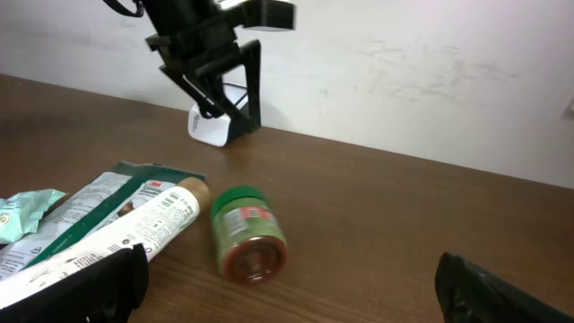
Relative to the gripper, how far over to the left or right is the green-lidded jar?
left: 33 mm
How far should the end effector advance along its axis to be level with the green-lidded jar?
136 mm
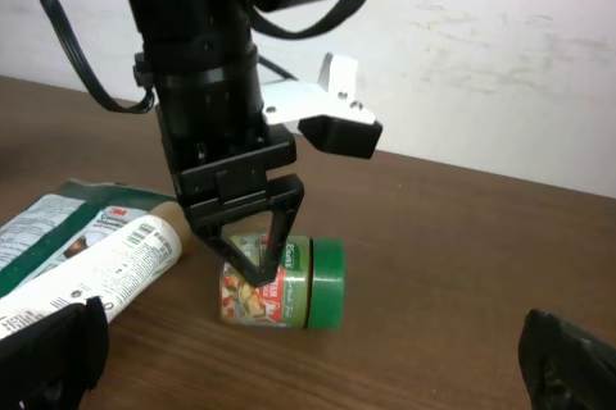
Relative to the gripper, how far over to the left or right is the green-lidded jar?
left: 5 mm
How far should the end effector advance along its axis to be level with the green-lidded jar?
154 mm
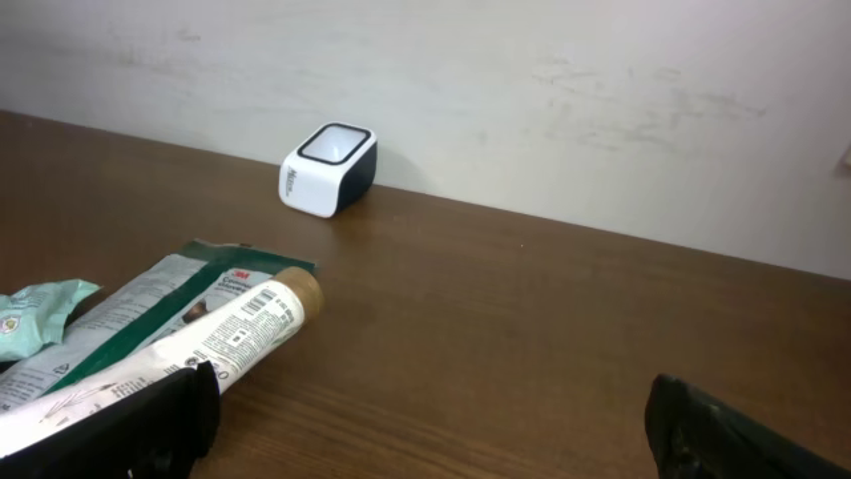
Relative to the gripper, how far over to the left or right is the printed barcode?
left: 121 mm
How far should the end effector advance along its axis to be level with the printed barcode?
205 mm
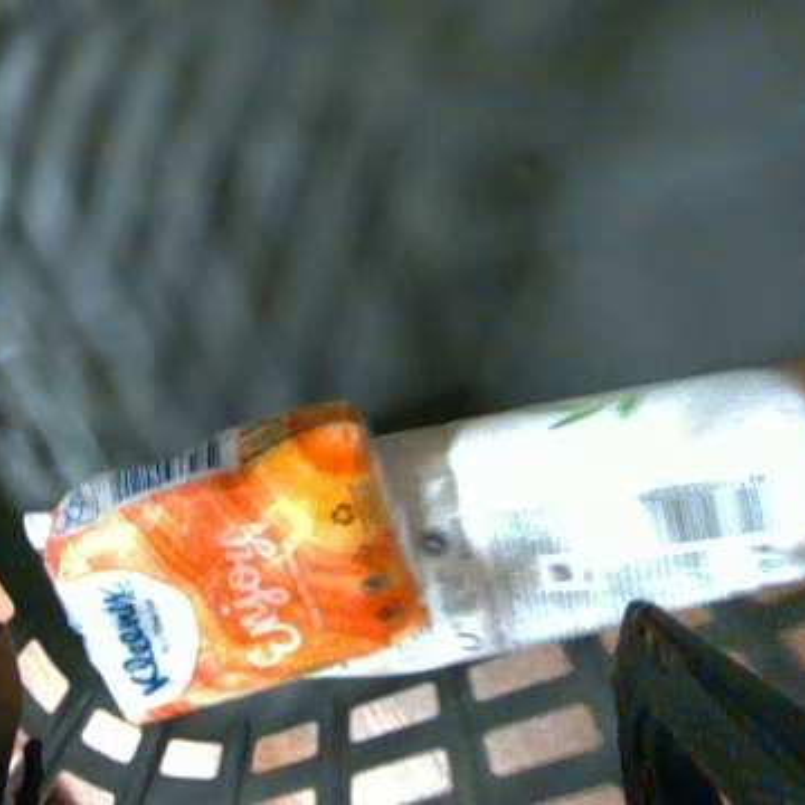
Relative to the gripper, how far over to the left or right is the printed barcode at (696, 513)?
right: 92 mm
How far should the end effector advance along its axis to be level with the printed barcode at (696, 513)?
68 mm
